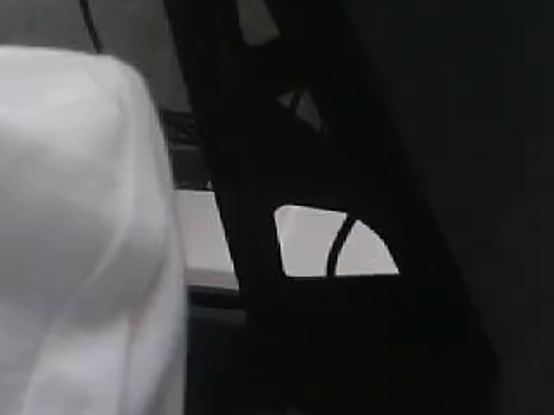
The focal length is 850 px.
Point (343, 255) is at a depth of thirty centimetres.
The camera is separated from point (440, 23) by eighteen centimetres.
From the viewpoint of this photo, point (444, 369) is twenty-five centimetres away.
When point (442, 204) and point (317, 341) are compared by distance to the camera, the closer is point (442, 204).
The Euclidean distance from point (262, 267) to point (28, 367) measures nineteen centimetres.
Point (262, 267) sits thirty centimetres from the camera.
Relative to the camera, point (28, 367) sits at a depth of eleven centimetres.
